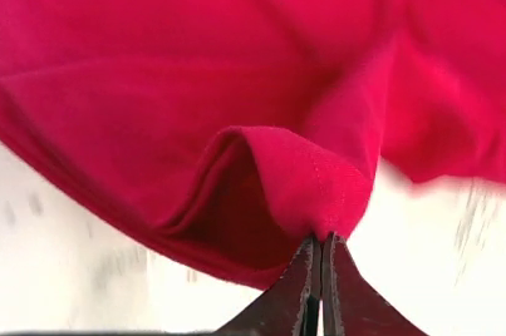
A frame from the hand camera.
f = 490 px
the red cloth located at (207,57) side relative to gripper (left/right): Left.
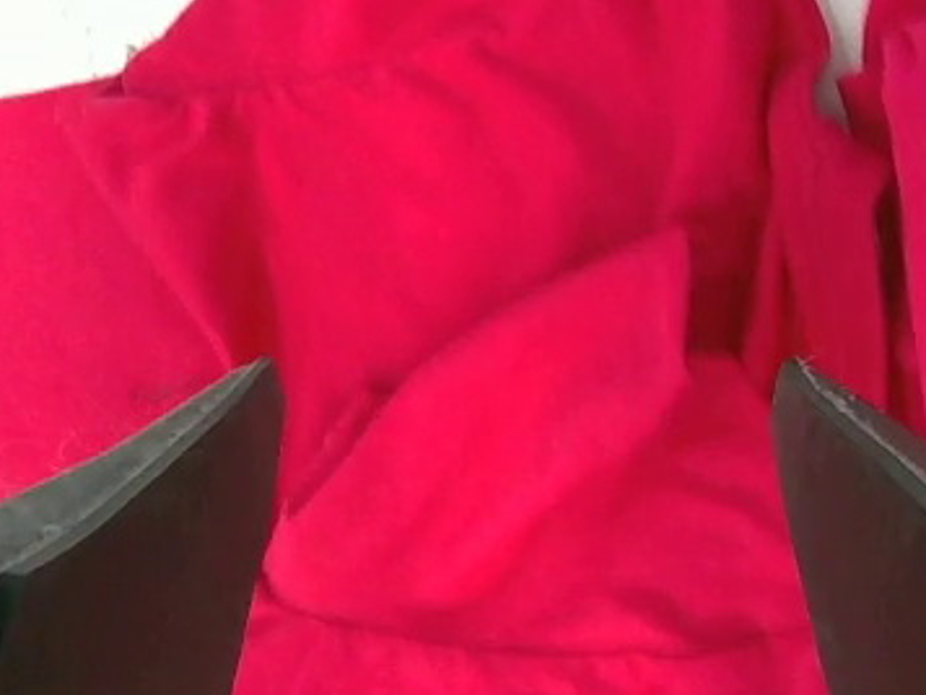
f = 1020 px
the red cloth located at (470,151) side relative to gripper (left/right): Left.
